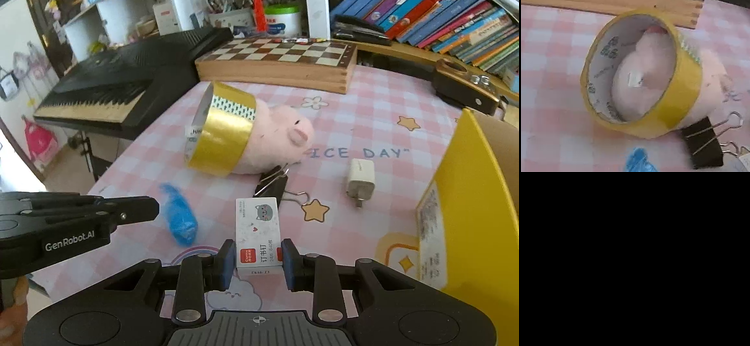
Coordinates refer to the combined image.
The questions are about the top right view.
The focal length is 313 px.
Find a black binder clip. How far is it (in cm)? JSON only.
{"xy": [703, 141], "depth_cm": 25.1}
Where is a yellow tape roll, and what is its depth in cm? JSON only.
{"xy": [642, 75], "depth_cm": 20.5}
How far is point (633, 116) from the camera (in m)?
0.213
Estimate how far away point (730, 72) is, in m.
0.356
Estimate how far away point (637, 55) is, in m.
0.216
